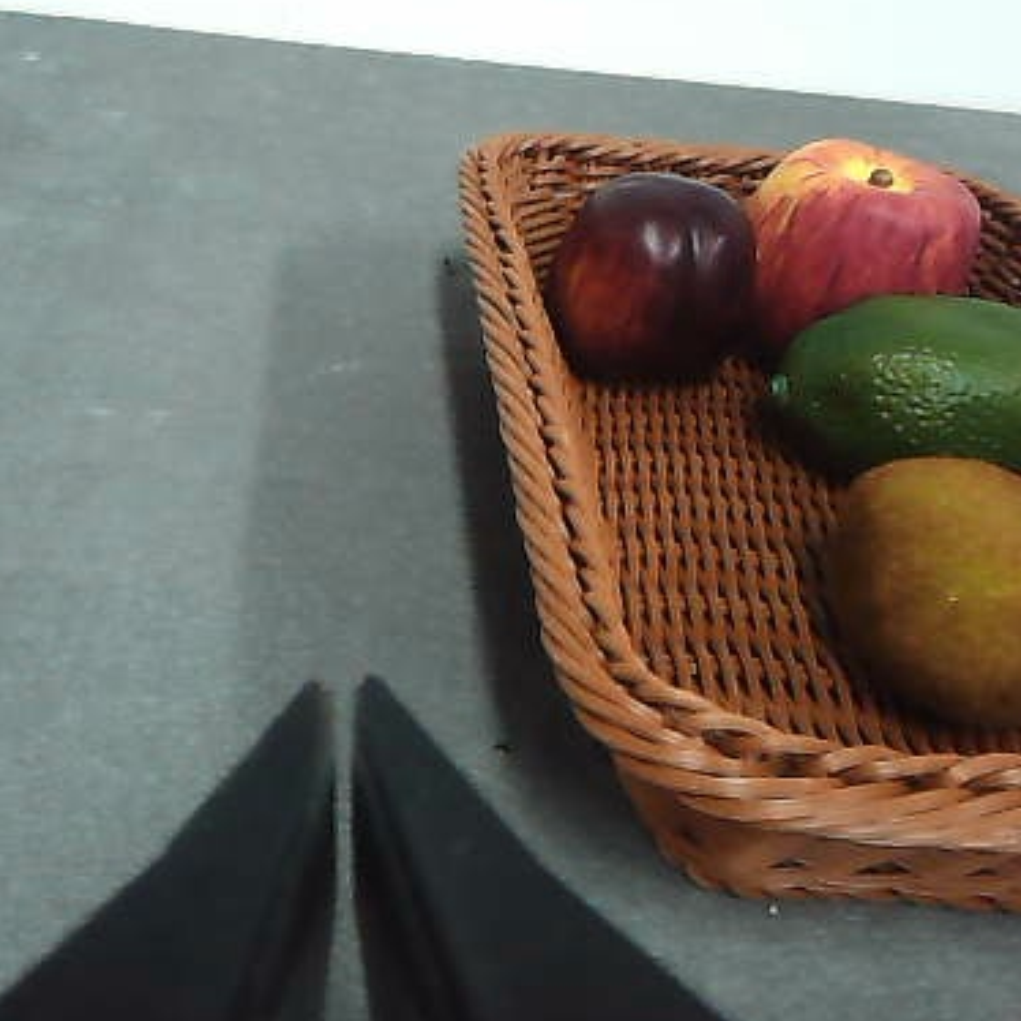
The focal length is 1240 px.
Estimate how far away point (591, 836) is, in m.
0.26
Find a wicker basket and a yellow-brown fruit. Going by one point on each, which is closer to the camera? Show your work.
Wicker basket: pixel (653, 585), depth ~ 31.1 cm
Yellow-brown fruit: pixel (978, 591), depth ~ 25.5 cm
Compare the depths: 25.5 < 31.1
Closer to the camera: yellow-brown fruit
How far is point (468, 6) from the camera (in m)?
0.69
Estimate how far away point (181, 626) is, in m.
0.29
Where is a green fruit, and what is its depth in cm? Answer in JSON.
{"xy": [926, 380], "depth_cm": 32.7}
